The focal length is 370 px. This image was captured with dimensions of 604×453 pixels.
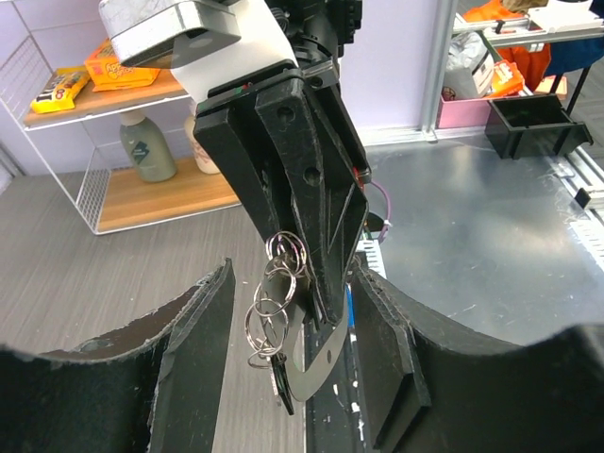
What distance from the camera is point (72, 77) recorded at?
0.607 metres

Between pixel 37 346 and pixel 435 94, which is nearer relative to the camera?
pixel 37 346

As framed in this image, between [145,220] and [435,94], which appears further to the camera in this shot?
[435,94]

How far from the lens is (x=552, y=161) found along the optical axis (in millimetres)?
752

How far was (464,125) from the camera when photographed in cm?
84.8

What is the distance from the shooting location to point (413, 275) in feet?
1.977

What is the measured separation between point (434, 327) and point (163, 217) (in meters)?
0.732

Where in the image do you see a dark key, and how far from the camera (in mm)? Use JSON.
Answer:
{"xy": [280, 385], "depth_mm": 169}

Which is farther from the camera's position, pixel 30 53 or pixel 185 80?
pixel 30 53

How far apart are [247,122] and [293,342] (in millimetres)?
109

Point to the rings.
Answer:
(269,307)

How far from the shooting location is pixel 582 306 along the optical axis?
0.538 metres

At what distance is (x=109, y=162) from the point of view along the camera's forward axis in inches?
33.74

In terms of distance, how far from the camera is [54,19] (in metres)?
0.647

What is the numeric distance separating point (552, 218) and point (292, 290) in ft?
2.152

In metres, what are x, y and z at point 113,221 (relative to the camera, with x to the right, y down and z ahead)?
(-0.380, -0.014, 0.739)

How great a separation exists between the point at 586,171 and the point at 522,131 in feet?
0.513

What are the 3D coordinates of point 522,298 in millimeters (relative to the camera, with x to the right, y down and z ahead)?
(332, 106, 555)

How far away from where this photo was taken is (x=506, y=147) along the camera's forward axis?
74.5 cm
